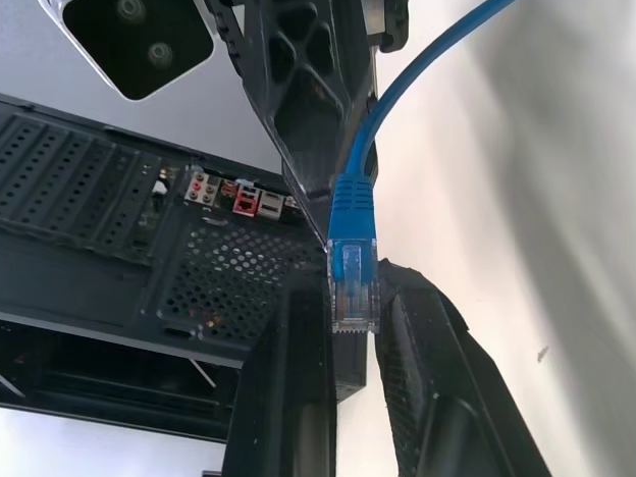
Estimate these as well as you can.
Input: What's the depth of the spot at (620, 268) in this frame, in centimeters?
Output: Approximately 12.8cm.
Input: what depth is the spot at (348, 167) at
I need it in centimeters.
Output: I'd estimate 8.3cm.
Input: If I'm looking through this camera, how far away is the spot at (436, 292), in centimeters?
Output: I'd estimate 7.6cm.
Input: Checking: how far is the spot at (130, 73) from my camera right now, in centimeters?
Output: Somewhere near 14.1cm.
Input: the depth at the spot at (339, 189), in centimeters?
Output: About 8.8cm from the camera.
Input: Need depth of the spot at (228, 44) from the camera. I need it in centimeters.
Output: Roughly 12.4cm from the viewpoint.
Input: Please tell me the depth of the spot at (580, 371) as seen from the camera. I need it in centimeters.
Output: The depth is 13.1cm.
